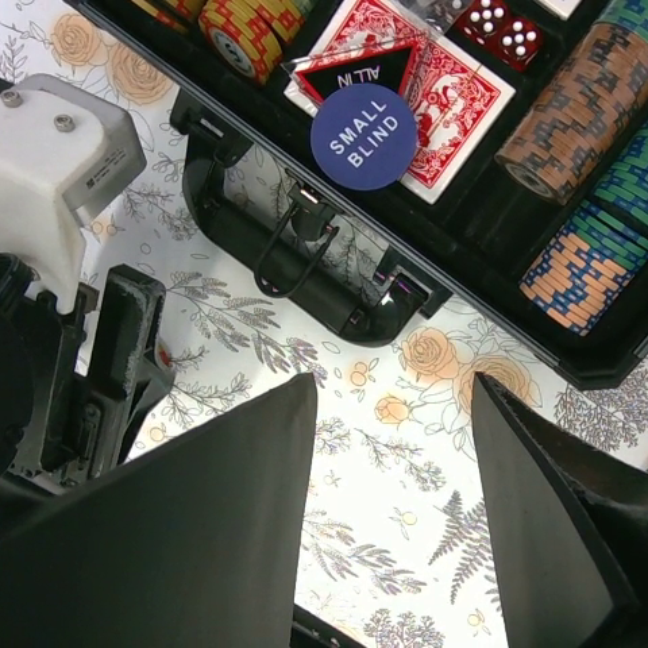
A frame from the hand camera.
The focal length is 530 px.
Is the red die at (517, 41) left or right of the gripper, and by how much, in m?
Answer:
The lateral offset of the red die at (517, 41) from the gripper fingertips is 0.058 m to the right.
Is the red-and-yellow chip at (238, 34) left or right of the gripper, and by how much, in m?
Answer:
The lateral offset of the red-and-yellow chip at (238, 34) from the gripper fingertips is 0.068 m to the left.
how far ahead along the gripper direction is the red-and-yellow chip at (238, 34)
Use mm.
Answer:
The fingertips would draw even with the red-and-yellow chip at (238, 34) after a forward move of 168 mm.
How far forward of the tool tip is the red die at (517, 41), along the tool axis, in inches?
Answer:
For the fingertips to be even with the red die at (517, 41), the arm must advance 6.7 in.
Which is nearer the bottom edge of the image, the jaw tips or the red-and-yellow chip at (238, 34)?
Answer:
The jaw tips are closer to the bottom edge than the red-and-yellow chip at (238, 34).
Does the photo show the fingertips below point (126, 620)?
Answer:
No.
